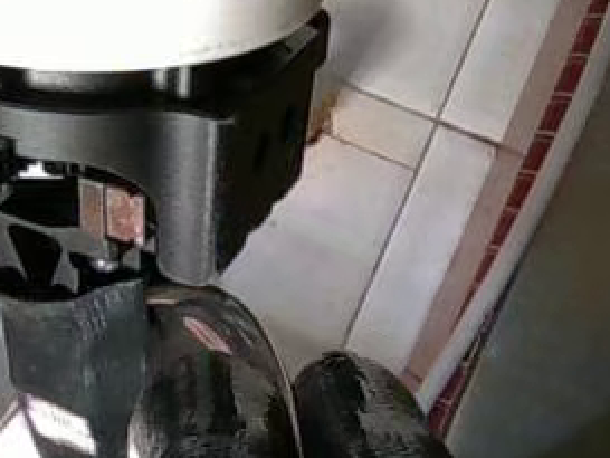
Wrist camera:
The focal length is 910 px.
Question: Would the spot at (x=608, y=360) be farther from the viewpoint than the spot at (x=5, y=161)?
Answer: Yep.

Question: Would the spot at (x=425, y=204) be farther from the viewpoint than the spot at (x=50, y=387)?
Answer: Yep.

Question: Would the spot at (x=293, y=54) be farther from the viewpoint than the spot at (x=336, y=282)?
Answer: Nope.

